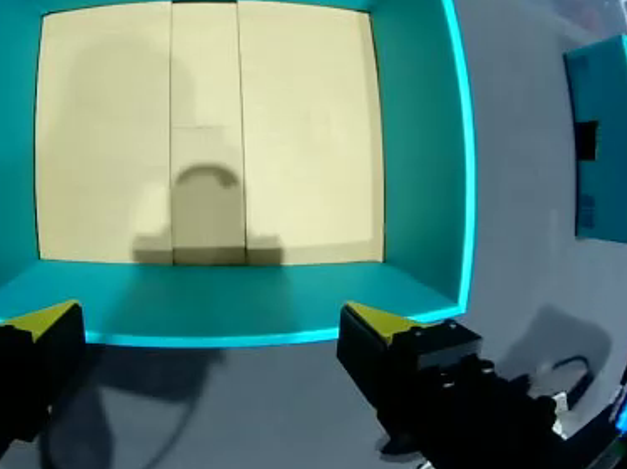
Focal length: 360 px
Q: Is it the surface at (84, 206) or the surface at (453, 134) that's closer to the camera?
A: The surface at (453, 134)
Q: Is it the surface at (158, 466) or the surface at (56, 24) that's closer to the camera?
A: The surface at (56, 24)
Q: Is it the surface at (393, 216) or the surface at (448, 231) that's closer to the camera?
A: The surface at (448, 231)
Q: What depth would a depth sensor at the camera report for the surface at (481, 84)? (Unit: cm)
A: 38.9 cm
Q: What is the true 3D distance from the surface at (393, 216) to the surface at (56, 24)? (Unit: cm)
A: 40.3 cm
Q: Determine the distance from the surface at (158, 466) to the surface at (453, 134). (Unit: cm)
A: 48.7 cm
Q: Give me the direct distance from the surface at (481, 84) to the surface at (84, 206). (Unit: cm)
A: 47.8 cm
